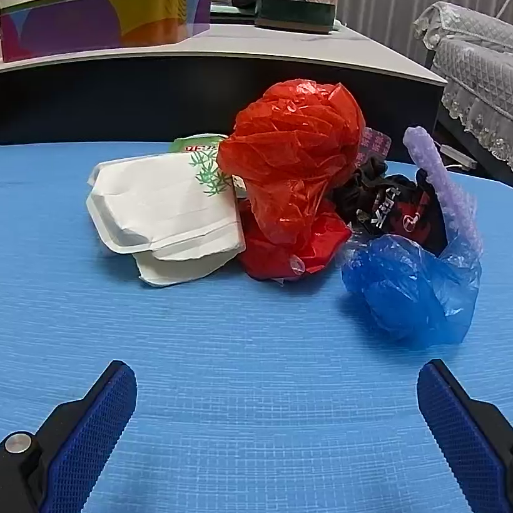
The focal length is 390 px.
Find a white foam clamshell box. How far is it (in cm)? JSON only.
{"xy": [163, 214], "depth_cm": 22.3}
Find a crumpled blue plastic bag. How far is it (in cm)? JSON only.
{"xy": [407, 286], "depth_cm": 17.9}
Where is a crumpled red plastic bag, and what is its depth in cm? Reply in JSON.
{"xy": [294, 164], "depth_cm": 19.9}
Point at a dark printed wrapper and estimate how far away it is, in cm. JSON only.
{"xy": [395, 214], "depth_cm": 25.5}
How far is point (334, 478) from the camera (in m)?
0.143
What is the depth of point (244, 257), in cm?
23.8
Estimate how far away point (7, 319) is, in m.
0.187
